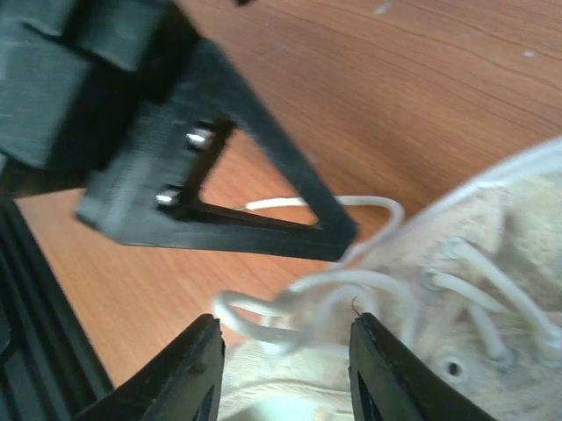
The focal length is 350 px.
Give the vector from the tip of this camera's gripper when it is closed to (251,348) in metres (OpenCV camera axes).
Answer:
(-0.013, 0.022, 0.043)

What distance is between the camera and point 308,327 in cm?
12.9

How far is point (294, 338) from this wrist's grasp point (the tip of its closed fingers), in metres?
0.031

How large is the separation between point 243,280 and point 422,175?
12.5 cm

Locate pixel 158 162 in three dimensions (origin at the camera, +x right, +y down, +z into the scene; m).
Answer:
(-0.036, -0.014, 0.100)

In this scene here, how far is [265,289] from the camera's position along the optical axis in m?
0.212

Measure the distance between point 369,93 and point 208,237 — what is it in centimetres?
16.6

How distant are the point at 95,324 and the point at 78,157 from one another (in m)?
0.213

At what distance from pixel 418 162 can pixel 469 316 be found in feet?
0.331

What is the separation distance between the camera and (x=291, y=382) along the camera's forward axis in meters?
0.127

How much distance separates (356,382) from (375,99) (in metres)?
0.185

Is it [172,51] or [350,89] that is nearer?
[172,51]

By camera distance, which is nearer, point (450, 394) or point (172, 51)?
point (450, 394)

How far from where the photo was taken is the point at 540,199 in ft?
0.437

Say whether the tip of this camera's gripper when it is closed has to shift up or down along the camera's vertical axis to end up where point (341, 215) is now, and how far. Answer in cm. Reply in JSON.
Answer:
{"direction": "up", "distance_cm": 3.2}

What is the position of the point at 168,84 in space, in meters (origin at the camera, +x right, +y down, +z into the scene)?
(-0.031, -0.034, 0.093)

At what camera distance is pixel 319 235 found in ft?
0.385

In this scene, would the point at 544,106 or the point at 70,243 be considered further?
the point at 70,243

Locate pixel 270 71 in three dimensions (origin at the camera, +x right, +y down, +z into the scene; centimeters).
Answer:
(-0.8, -10.7, 26.5)

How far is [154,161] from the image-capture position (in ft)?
0.327

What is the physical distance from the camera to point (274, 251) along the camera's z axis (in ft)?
0.382

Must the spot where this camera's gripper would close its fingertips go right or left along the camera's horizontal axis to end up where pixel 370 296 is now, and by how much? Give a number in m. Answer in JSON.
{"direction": "right", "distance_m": 0.034}

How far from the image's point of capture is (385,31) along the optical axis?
0.237m

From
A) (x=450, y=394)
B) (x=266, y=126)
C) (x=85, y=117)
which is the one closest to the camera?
(x=450, y=394)

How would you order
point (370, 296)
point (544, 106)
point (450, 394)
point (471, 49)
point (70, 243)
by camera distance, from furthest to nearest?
1. point (70, 243)
2. point (471, 49)
3. point (544, 106)
4. point (370, 296)
5. point (450, 394)

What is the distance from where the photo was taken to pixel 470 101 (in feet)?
0.654

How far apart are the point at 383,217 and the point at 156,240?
134 mm
